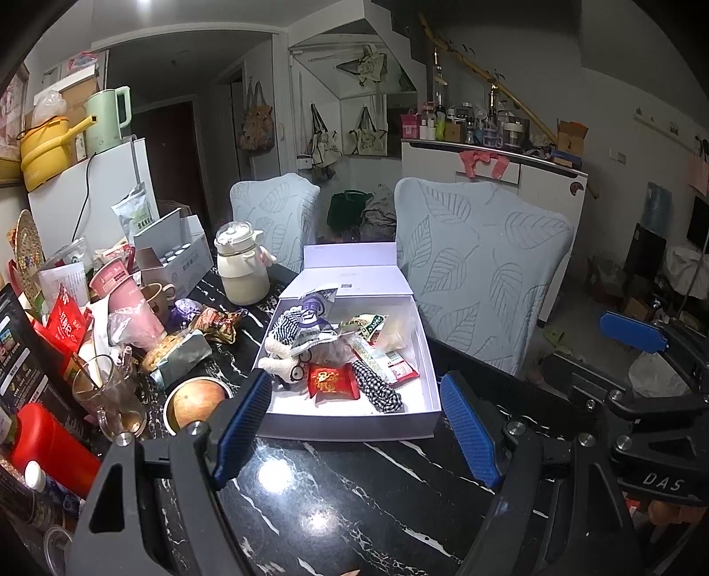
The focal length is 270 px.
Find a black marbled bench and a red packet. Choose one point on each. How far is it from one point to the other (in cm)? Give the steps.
Black marbled bench: at (336, 496), depth ~ 23.2 cm
Red packet: at (330, 380), depth ~ 32.9 cm
Difference across the image ~ 10.6 cm
Depth difference = 32.9 - 23.2 = 9.7 cm
Distance = sqrt(difference across the image**2 + depth difference**2) = sqrt(10.6**2 + 9.7**2) = 14.4 cm
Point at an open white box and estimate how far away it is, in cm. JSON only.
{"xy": [354, 425], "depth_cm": 26.7}
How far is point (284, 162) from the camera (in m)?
1.78
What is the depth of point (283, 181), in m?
0.73
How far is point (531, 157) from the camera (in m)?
1.06
